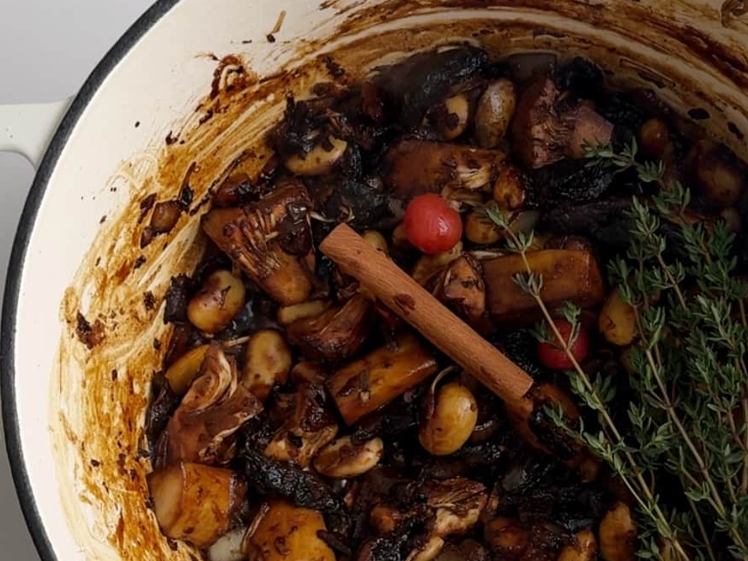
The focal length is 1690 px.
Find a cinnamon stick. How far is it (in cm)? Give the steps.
Pixel: (428, 316)
Opposite edges: (328, 234), (527, 401)
Apparent span = sqrt((527 - 328)^2 + (401 - 234)^2) = 260 px
Physical span: about 8.3 cm
Depth = focal length * physical span / apparent span = 1690 * 8.3 / 260 = 54.0 cm
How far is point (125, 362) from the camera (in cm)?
55.4
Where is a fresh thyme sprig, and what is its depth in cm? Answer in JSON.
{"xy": [671, 383], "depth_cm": 54.2}
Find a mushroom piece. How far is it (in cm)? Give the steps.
Pixel: (270, 240)
Opposite edges: (244, 205), (307, 297)
Apparent span = sqrt((307 - 244)^2 + (297 - 205)^2) = 112 px
Physical span: about 3.7 cm
Depth = focal length * physical span / apparent span = 1690 * 3.7 / 112 = 55.8 cm
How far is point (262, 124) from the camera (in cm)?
56.8
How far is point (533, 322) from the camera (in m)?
0.552
